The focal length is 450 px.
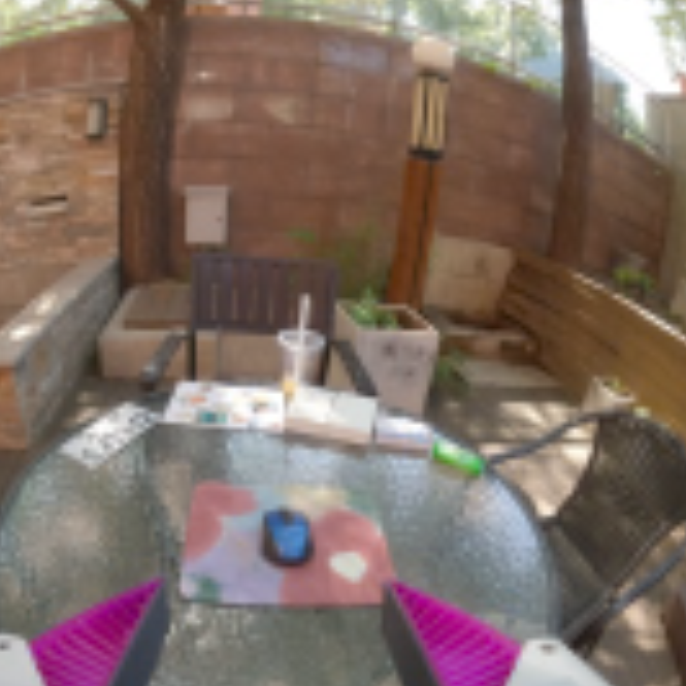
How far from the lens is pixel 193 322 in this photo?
142.7 cm

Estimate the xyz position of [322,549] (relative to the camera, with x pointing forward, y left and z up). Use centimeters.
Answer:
(51.2, 2.0, -25.0)

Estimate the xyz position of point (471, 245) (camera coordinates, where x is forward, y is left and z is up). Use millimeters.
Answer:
(3705, -1111, 860)

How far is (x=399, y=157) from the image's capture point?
3504mm

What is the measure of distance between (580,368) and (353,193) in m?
2.186

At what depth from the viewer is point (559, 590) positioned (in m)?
0.489

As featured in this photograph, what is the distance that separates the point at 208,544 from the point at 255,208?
10.620ft

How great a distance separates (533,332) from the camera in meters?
3.538

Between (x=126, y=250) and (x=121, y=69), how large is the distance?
1.433 metres

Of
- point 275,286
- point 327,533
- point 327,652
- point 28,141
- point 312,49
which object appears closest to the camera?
point 327,652

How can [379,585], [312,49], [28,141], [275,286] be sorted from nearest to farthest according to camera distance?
[379,585]
[275,286]
[28,141]
[312,49]

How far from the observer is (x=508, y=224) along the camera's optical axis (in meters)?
3.874

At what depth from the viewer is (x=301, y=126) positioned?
10.656 feet

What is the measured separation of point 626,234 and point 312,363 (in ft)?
15.889

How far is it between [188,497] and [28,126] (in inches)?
133.45

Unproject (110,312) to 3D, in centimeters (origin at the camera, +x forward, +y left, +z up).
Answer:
(282.9, 157.6, 26.3)

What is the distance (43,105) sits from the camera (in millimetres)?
2429

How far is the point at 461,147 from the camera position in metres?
3.529

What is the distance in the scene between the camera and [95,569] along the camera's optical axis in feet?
1.340

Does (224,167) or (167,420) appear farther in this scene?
(224,167)

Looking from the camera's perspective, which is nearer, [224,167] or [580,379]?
[580,379]

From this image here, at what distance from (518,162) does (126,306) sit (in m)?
3.464

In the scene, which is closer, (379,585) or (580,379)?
(379,585)
